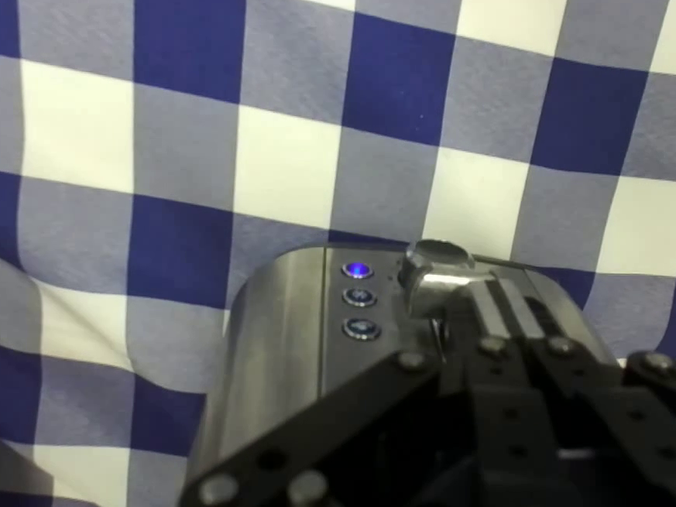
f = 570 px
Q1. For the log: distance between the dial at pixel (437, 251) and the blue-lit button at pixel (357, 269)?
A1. 2.9 cm.

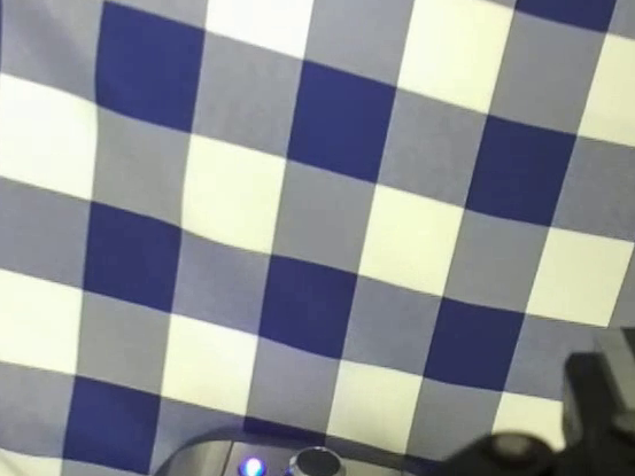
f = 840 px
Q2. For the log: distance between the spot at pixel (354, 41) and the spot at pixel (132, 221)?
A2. 12.6 cm.

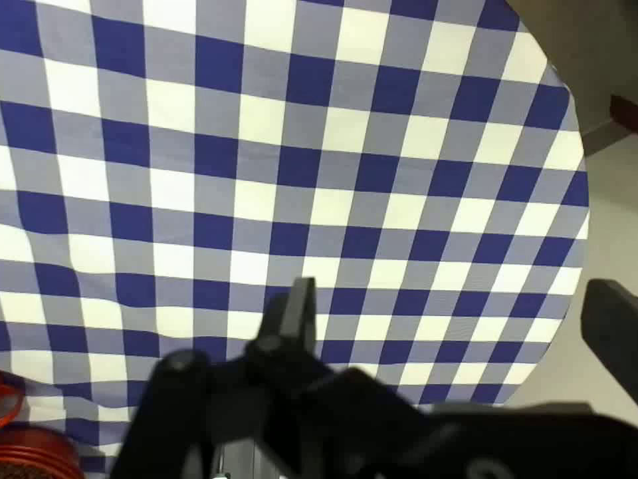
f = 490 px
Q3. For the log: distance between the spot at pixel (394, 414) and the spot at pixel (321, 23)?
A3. 39.6 cm.

